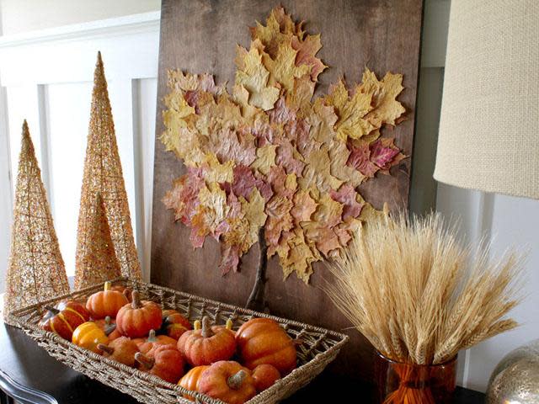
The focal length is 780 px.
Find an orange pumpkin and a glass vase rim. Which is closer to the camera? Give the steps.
Orange pumpkin: pixel (265, 345), depth ≈ 110.4 cm
Glass vase rim: pixel (417, 364), depth ≈ 96.4 cm
Depths: 96.4 < 110.4
Answer: glass vase rim
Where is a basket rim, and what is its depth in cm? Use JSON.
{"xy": [186, 296], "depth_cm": 132.7}
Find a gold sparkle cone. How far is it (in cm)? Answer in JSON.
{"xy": [104, 183], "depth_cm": 140.5}
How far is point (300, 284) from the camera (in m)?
1.24
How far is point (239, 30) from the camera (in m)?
1.27
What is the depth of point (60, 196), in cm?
178.6
